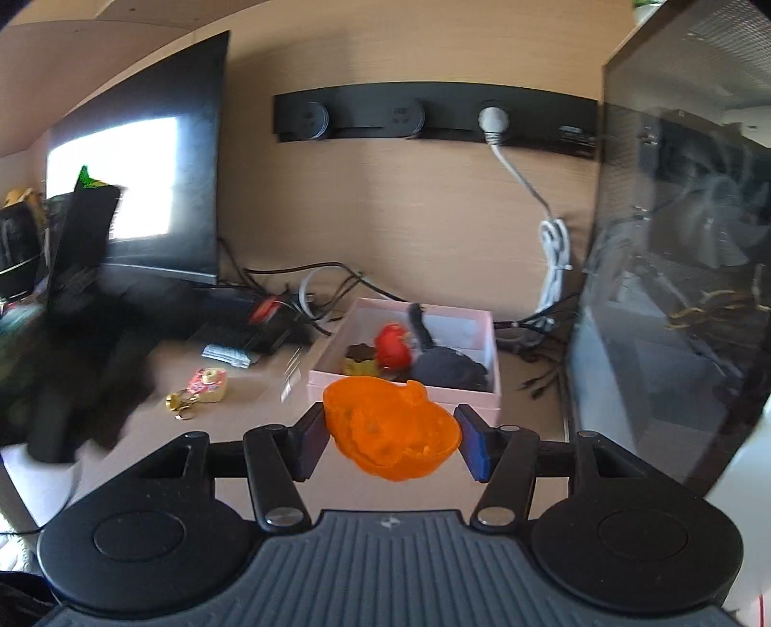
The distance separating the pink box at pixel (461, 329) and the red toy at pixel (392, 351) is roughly 116 millimeters.
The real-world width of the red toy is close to 41 millimeters.
